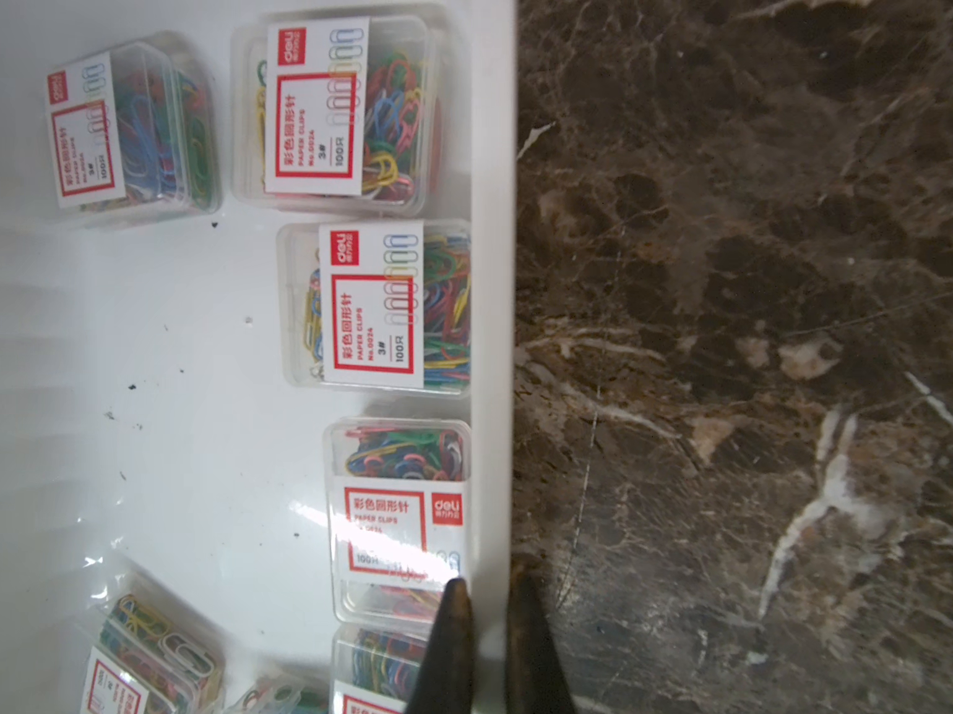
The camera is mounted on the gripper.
- Pick the large shallow white plastic tray @ (55, 466) as your reference: is the label to the left or to the right in the frame?
- right
- To drag the label across to the large shallow white plastic tray @ (55, 466), does it go up or down in the image?
- down
- To end up at the large shallow white plastic tray @ (55, 466), does the label have to move farther from the camera or closer to it?
- farther
